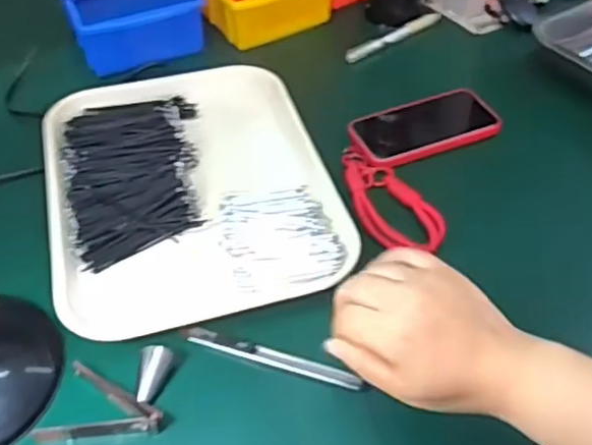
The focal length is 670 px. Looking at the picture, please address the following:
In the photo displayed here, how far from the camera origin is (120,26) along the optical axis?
0.677m

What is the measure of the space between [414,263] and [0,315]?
285 millimetres

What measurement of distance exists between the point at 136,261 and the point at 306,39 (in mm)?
412

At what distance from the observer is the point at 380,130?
87.6cm

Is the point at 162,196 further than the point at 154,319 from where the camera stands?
Yes

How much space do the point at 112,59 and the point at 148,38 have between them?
0.144 feet

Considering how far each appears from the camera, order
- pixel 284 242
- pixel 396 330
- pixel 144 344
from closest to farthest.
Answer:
1. pixel 396 330
2. pixel 144 344
3. pixel 284 242

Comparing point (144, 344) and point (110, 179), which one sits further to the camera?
point (110, 179)

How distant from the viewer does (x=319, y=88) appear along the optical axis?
2.792 feet

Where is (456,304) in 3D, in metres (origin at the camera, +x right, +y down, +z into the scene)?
(0.090, 0.046, 0.377)

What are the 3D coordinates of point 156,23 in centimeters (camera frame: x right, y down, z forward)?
(-14.7, -20.7, 70.2)

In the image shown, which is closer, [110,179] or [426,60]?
[110,179]

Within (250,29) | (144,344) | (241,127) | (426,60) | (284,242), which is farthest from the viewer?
(426,60)

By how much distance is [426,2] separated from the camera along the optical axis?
0.811 m

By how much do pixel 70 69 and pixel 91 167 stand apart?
18.8 centimetres

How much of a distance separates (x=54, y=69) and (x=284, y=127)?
269 mm

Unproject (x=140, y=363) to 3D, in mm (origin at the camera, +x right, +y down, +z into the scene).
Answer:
(-106, 95, 454)

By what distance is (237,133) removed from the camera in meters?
0.626

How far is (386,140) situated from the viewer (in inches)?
34.70

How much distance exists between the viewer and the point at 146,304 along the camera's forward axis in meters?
0.492

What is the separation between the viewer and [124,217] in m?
0.541

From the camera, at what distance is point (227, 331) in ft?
1.591

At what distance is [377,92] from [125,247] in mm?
442
